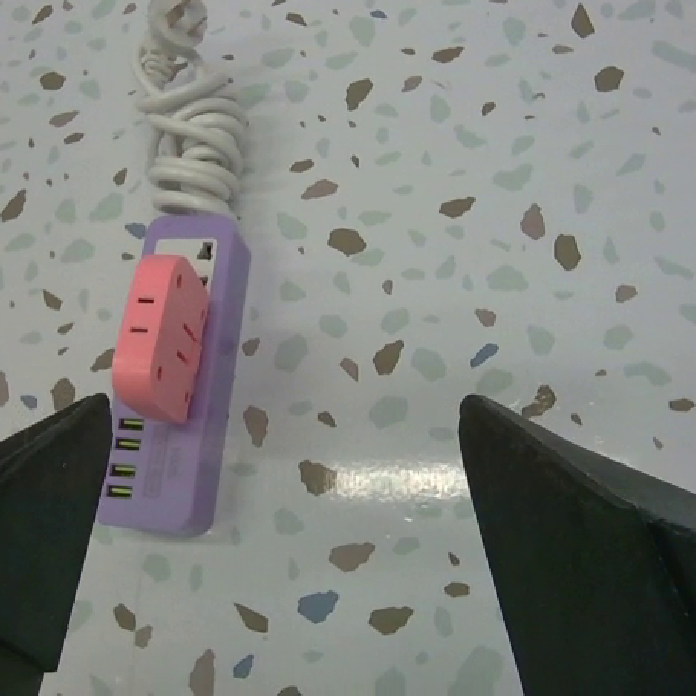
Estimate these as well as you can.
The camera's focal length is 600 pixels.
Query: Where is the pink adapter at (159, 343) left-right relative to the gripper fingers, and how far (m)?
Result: Left by 0.048 metres
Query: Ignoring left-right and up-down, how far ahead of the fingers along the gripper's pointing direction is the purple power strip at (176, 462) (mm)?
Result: 49 millimetres
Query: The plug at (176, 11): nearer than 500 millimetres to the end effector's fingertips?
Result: Yes
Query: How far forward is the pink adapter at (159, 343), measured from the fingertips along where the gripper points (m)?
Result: 0.065 metres
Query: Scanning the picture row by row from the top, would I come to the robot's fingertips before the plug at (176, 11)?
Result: No
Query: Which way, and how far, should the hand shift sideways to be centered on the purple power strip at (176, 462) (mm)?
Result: Left by 49 millimetres
